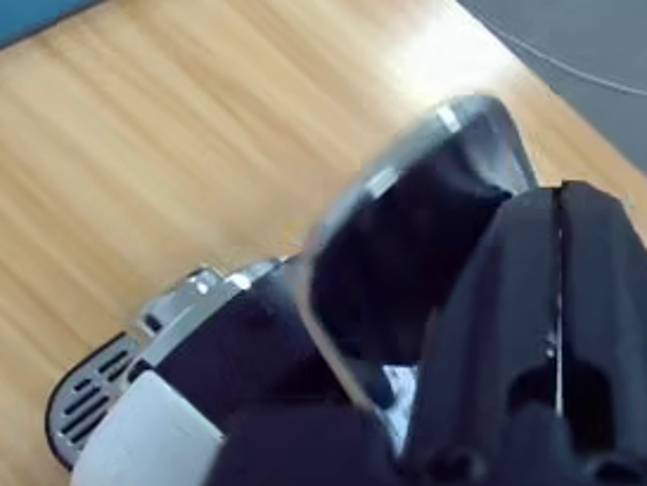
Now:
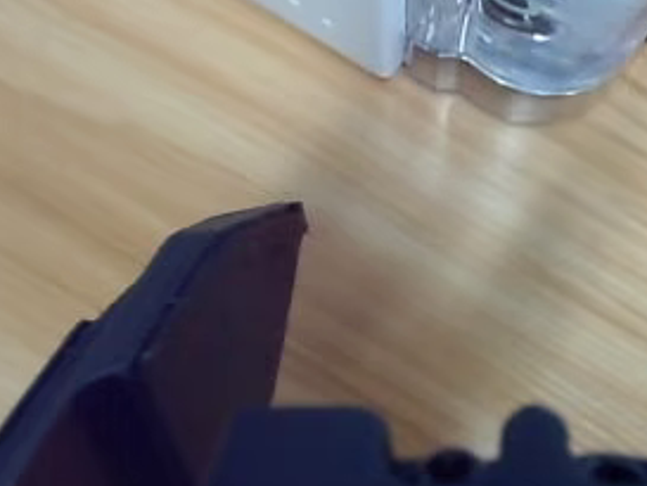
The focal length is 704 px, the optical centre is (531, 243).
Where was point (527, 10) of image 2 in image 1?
out of view
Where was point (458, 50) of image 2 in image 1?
out of view
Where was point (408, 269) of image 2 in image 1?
out of view
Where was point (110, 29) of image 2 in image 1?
out of view
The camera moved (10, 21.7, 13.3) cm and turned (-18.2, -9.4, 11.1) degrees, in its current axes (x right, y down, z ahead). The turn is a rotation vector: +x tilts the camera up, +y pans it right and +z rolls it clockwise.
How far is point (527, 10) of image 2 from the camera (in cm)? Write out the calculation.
Same point in image 1: out of view, so can't triangulate
Estimated depth ≈ 18.7 cm
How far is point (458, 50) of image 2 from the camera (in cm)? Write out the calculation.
Same point in image 1: out of view, so can't triangulate
Estimated depth ≈ 21.9 cm
